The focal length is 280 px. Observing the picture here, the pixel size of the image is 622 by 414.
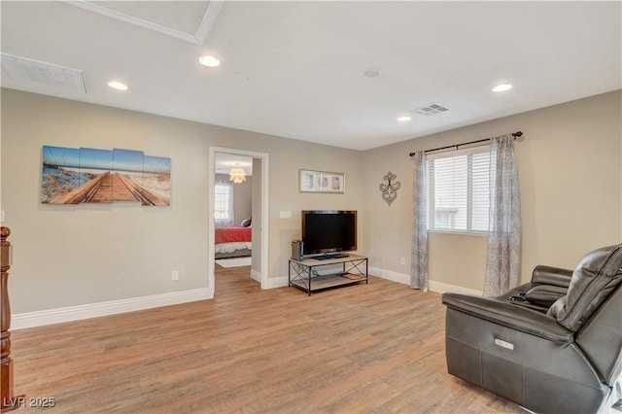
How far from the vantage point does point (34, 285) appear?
3.07 metres

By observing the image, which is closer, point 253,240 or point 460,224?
point 460,224

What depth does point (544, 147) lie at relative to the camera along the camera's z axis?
3410 mm

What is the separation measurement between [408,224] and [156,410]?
4.26 metres

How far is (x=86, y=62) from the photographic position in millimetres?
2404

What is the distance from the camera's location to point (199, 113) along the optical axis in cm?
365

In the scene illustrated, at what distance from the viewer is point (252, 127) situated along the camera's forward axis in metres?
4.28

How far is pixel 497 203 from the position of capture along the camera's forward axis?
3.68m

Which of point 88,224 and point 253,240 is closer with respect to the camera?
point 88,224

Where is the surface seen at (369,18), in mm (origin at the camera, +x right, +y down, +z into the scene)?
(381, -1219, 1822)

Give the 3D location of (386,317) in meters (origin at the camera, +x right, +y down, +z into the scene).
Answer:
(0.91, 1.34, 3.41)

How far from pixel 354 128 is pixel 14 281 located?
4.49 meters

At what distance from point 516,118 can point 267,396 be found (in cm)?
421

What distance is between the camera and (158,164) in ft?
12.2

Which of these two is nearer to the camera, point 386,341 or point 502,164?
point 386,341

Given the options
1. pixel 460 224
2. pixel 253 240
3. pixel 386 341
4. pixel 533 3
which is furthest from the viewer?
pixel 253 240

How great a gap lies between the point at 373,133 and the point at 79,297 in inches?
178

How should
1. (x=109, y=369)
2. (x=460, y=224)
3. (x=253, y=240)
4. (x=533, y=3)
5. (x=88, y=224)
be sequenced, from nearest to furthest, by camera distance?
(x=533, y=3)
(x=109, y=369)
(x=88, y=224)
(x=460, y=224)
(x=253, y=240)

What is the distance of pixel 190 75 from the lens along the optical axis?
260 cm

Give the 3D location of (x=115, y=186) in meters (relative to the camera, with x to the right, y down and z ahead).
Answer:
(-2.41, -0.26, 3.46)

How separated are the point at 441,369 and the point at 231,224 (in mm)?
9280

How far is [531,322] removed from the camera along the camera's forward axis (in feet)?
5.63

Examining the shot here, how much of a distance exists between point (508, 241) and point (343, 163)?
3050mm
